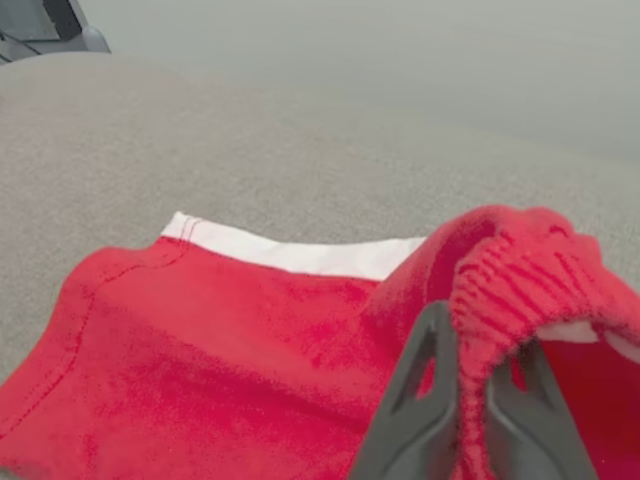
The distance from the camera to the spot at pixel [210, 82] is 520 mm.
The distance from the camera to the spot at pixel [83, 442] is 236 mm.
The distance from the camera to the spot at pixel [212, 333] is 251 mm.
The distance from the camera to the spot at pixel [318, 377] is 221 mm.
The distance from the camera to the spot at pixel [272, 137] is 412 mm.
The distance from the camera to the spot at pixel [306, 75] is 835 mm.
